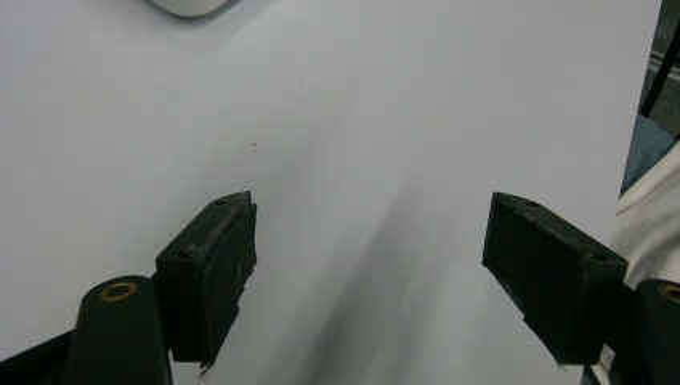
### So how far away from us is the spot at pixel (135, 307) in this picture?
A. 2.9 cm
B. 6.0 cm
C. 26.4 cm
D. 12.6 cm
B. 6.0 cm

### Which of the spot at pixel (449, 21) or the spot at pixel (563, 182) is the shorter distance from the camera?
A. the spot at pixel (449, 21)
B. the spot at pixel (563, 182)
B. the spot at pixel (563, 182)

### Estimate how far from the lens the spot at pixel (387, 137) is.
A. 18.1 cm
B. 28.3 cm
A. 18.1 cm

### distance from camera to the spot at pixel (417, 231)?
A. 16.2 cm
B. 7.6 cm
A. 16.2 cm

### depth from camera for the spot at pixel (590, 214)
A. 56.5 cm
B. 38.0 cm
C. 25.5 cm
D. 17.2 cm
D. 17.2 cm

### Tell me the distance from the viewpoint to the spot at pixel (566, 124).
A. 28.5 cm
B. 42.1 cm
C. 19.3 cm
C. 19.3 cm

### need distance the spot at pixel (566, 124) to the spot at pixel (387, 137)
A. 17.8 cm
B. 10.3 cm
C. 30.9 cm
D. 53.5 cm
B. 10.3 cm

